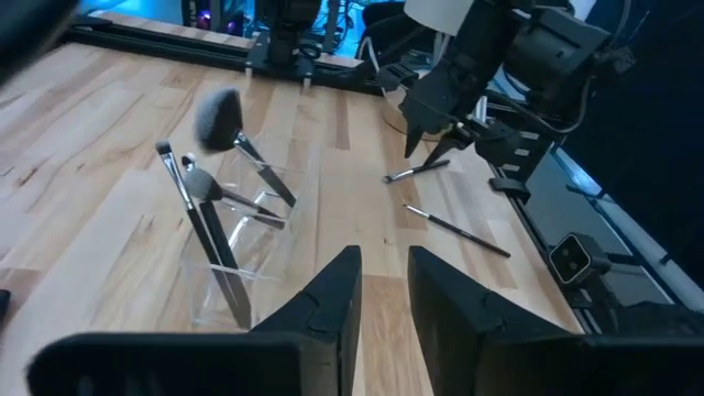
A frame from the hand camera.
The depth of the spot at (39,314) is 27.2 centimetres.
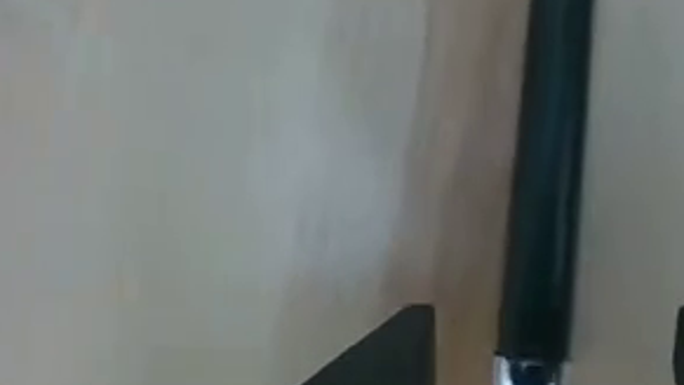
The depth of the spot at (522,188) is 11.8 centimetres.
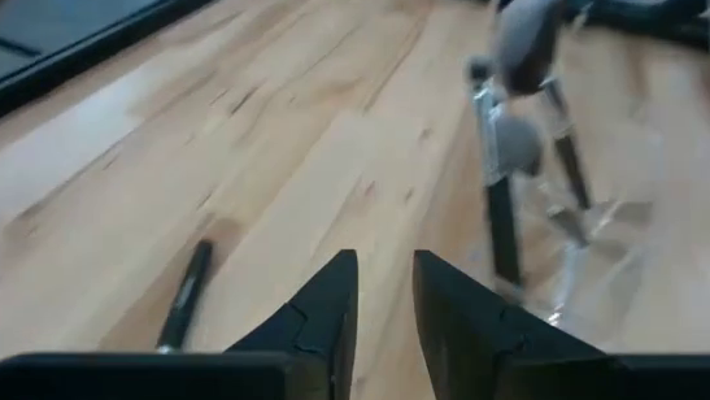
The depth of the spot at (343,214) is 28.3 centimetres.
